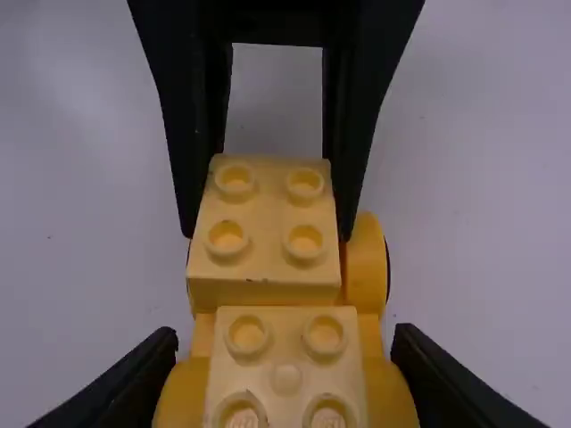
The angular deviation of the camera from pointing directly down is 38 degrees.
